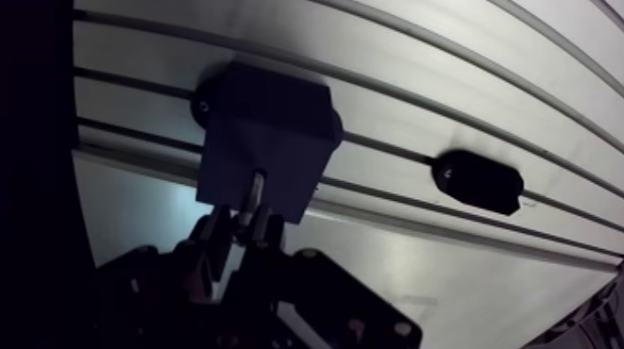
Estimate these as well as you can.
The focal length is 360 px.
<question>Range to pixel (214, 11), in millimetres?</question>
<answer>220</answer>
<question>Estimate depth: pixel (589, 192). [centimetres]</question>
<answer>33.4</answer>
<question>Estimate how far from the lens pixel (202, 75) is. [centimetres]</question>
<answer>25.3</answer>
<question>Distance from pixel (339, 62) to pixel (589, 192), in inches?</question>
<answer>13.2</answer>
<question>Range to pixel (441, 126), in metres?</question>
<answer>0.283</answer>
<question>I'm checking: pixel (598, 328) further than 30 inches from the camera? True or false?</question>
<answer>true</answer>
